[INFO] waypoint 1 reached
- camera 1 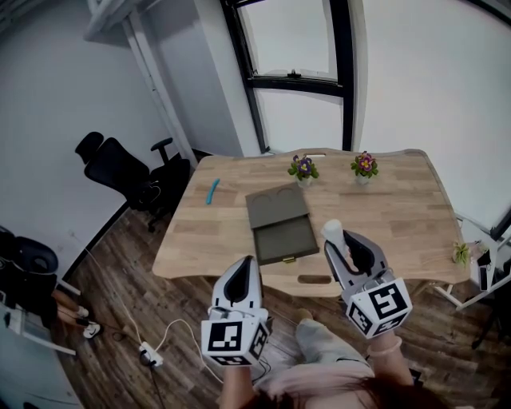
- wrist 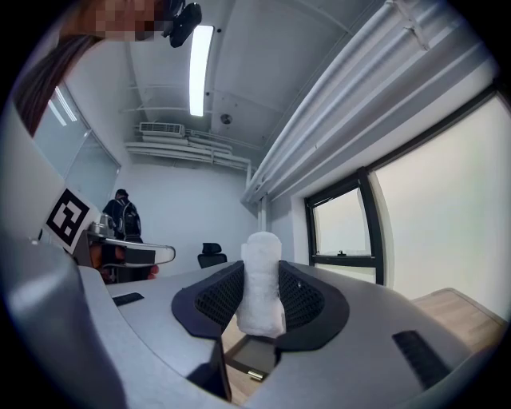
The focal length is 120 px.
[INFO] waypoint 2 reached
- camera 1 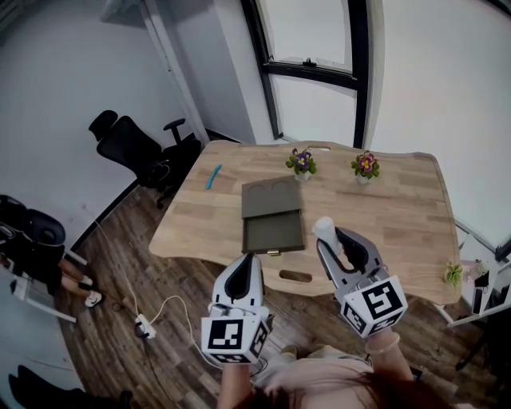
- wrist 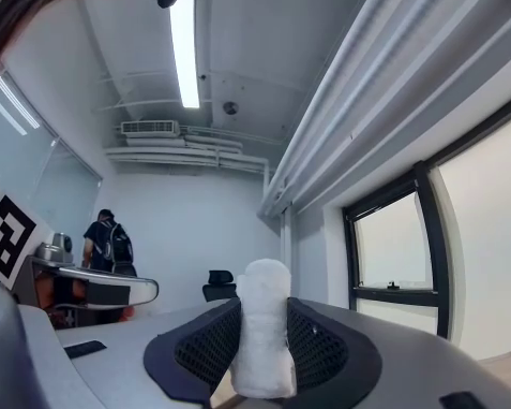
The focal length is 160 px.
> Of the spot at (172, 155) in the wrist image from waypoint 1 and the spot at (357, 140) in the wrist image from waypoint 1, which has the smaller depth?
the spot at (357, 140) in the wrist image from waypoint 1
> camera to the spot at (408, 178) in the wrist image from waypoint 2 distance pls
0.90 meters
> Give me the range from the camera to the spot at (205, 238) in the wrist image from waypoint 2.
2.44 meters
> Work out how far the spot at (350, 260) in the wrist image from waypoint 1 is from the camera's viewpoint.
0.99 meters
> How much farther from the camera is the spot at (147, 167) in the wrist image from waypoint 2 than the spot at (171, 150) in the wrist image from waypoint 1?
0.69 meters
